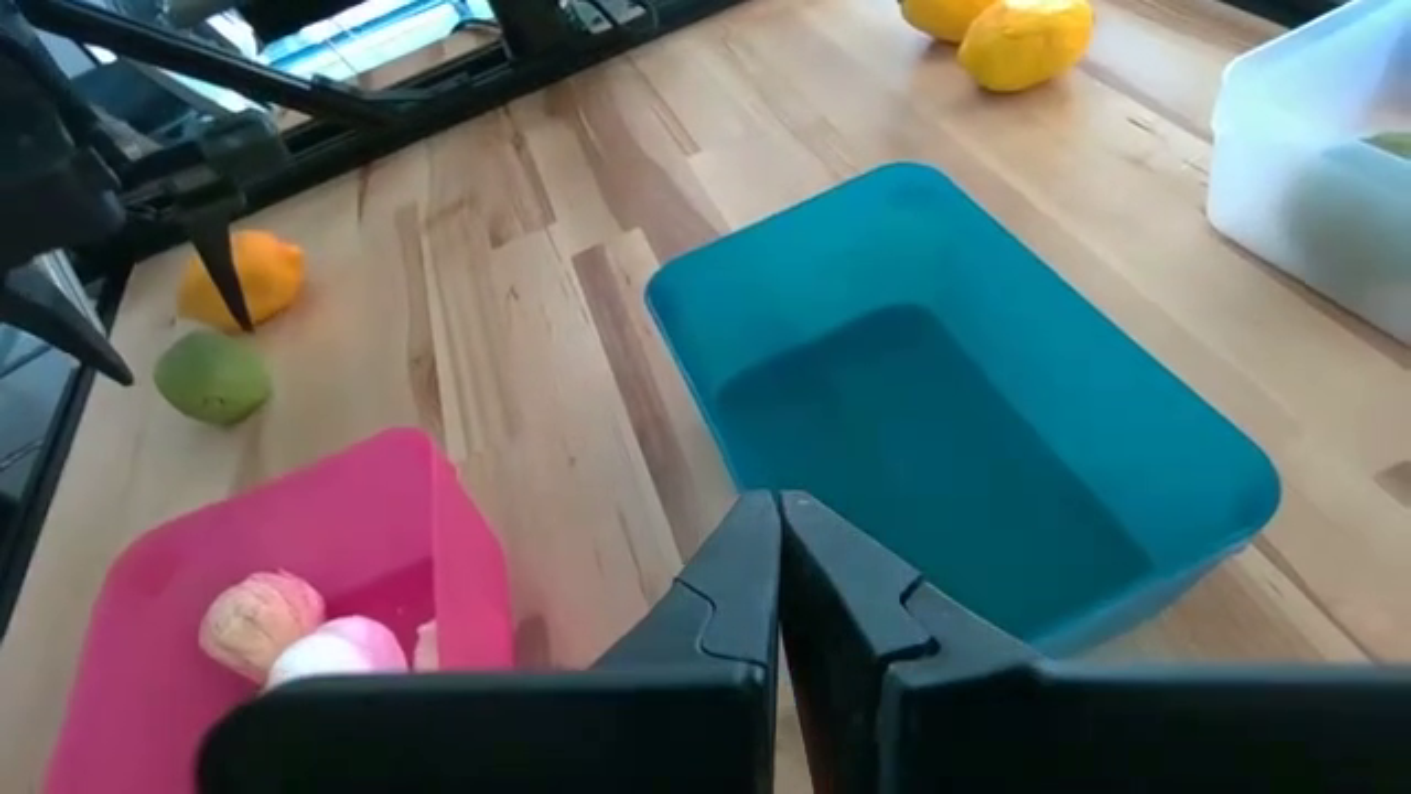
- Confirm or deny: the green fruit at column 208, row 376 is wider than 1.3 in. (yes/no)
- Yes.
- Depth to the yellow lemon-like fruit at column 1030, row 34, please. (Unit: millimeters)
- 379 mm.
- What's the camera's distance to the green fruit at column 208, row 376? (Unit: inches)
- Somewhere near 15 in.
